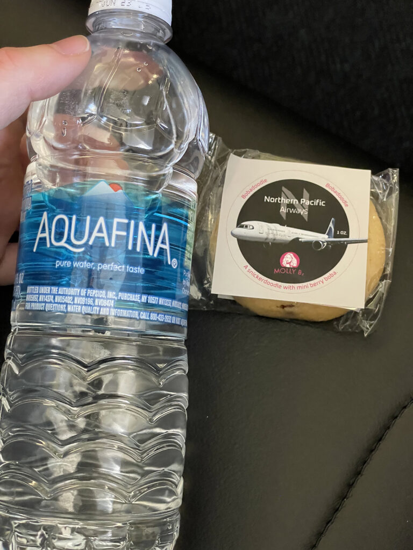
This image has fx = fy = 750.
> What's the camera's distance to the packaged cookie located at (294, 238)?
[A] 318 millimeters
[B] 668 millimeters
[A] 318 millimeters
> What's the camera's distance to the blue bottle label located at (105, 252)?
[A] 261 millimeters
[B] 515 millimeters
[A] 261 millimeters
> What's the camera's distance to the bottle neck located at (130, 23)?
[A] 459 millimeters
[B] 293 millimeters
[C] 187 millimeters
[B] 293 millimeters
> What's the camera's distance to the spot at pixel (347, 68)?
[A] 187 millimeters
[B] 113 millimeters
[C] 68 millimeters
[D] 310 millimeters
[D] 310 millimeters
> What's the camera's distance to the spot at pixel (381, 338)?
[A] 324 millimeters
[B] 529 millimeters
[A] 324 millimeters
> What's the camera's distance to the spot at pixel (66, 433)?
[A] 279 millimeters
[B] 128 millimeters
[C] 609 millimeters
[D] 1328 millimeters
[A] 279 millimeters
